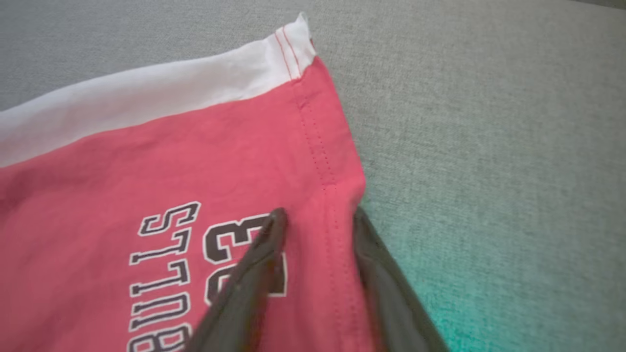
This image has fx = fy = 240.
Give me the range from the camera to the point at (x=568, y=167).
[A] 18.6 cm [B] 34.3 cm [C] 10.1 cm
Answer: C
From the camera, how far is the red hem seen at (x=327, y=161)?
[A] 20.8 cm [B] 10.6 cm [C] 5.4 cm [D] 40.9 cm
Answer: B
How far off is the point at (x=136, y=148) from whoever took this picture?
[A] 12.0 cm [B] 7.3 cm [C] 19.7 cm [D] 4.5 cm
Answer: A
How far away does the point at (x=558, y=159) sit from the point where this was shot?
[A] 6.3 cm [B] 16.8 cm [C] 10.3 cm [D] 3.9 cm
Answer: C
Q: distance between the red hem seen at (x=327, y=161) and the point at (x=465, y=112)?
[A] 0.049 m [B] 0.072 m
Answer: B
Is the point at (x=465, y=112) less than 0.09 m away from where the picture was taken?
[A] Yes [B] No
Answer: B
